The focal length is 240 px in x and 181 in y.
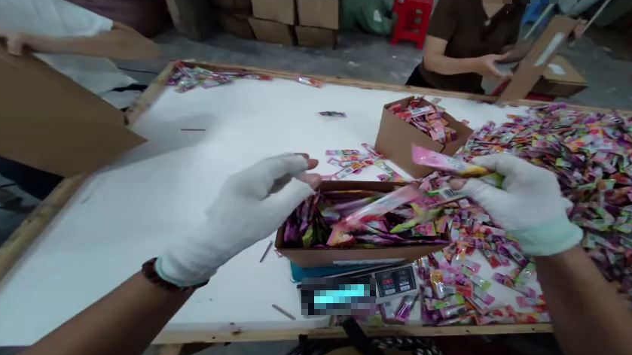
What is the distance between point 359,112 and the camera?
97.9 centimetres

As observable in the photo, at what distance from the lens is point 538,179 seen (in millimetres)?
167

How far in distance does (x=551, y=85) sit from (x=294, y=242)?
1.70m

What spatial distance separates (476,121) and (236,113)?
38.32 inches

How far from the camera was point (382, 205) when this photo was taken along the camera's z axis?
26.7 centimetres

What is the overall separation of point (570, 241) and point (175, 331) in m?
0.75

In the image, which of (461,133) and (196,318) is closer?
(196,318)

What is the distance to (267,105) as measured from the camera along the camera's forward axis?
1.03 metres

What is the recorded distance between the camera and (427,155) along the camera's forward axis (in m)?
0.21

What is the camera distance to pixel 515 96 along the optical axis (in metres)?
0.91

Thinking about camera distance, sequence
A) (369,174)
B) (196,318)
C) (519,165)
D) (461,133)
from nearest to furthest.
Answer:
(519,165) → (196,318) → (461,133) → (369,174)

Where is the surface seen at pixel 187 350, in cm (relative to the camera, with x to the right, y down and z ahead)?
(-27.8, 50.6, 56.1)

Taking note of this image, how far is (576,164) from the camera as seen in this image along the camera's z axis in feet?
1.84

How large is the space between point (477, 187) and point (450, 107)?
107.2 cm

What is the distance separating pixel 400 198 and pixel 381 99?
0.91 meters

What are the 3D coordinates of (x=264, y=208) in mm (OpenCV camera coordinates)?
(-42, 36, 220)

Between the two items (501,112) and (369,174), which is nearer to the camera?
(369,174)

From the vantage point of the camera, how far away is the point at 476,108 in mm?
1024

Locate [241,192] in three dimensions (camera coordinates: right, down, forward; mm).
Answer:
(-61, 19, 229)

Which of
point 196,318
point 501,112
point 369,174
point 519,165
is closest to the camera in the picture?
point 519,165

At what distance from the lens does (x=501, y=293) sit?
19.97 inches

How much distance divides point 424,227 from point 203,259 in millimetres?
277
